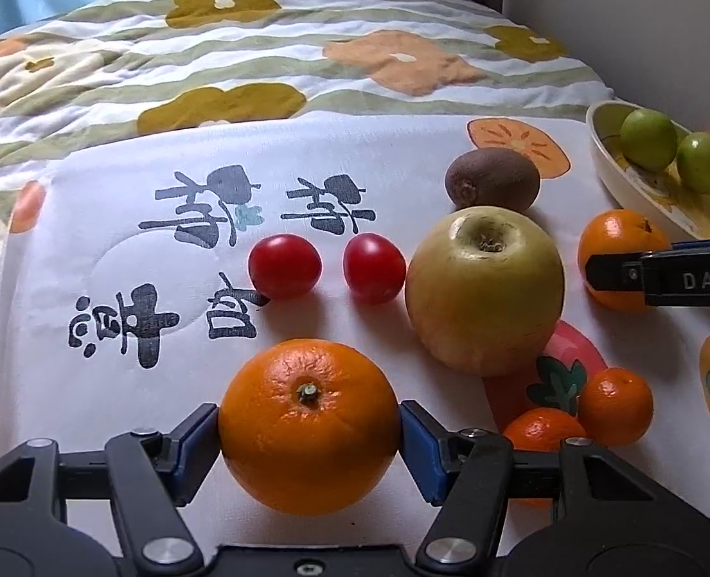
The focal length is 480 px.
Q1. So which is further, the surface at (415, 42) or the surface at (461, 521)? Answer in a sentence.
A1. Depth comparison of the surface at (415, 42) and the surface at (461, 521): the farther is the surface at (415, 42).

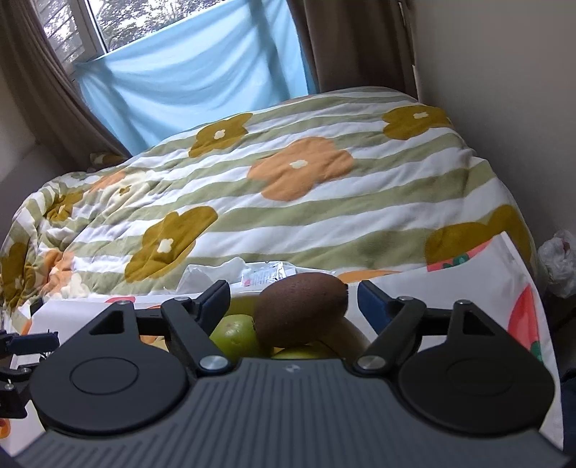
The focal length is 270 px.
Q2. So which is further, the surface at (237, 218) or the surface at (206, 36)? Answer in a sentence.
A2. Depth comparison of the surface at (237, 218) and the surface at (206, 36): the farther is the surface at (206, 36).

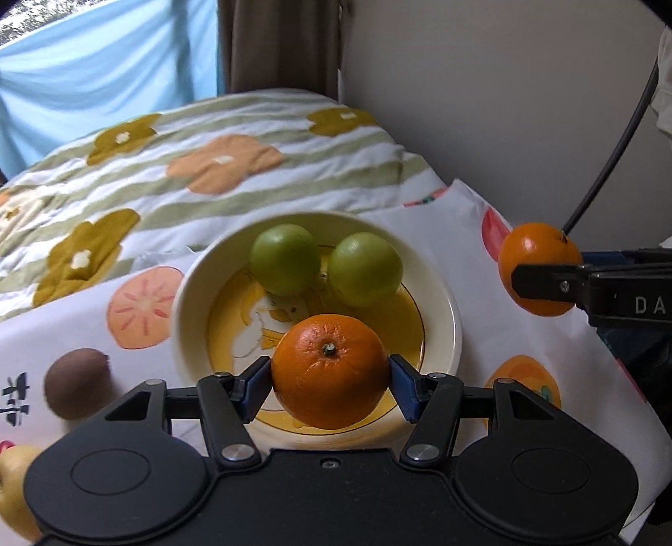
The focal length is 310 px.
Q3. So which is further, the surface at (398, 78) or the surface at (569, 124)? Answer in a sentence.
A3. Depth comparison of the surface at (398, 78) and the surface at (569, 124): the farther is the surface at (398, 78).

